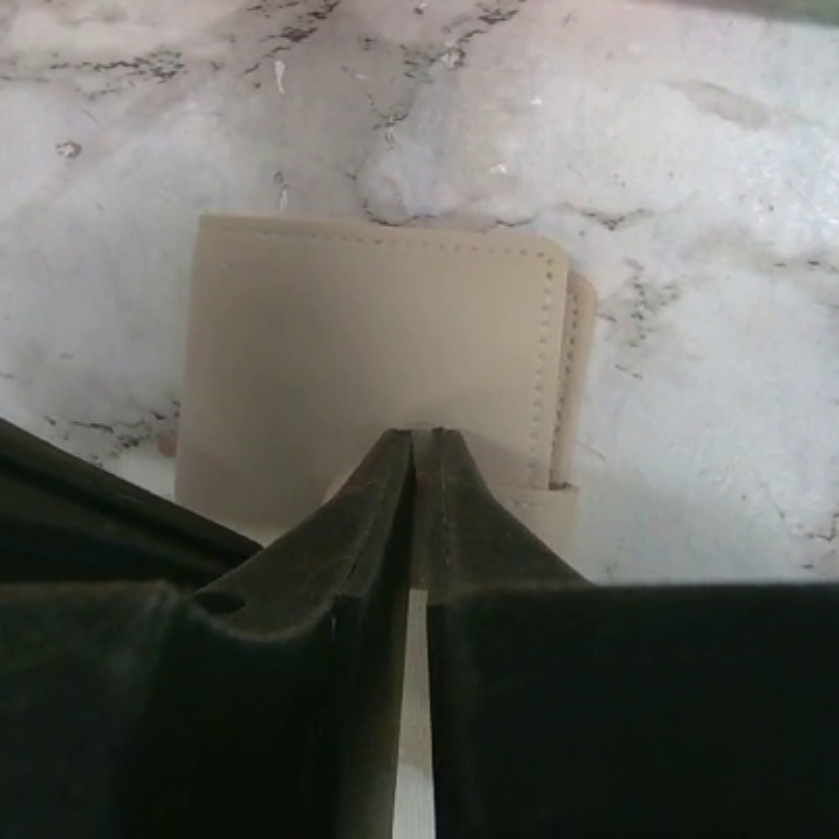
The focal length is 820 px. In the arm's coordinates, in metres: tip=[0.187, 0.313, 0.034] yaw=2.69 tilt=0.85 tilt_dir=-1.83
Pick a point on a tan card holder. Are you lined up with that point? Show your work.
Tan card holder: at (335, 331)
Going straight down, the gripper lands at: (444, 436)
Gap right in the image ≈ -0.017 m
Gap up in the image ≈ 0.022 m
Image right, in the arm's axes = (cos(yaw), sin(yaw)) = (cos(2.69), sin(2.69)) = (-0.900, 0.436)
Image up, in the arm's axes = (-sin(yaw), cos(yaw)) = (-0.436, -0.900)
Move = gap right × image right + gap up × image up = -0.017 × (-0.900, 0.436) + 0.022 × (-0.436, -0.900) = (0.006, -0.027) m
New position = tip + move = (0.187, 0.313) + (0.006, -0.027) = (0.193, 0.286) m
Length of the move = √(0.006² + (-0.027)²) = 0.028 m
Lined up (within 0.02 m)? 0.028 ≥ 0.02, so no
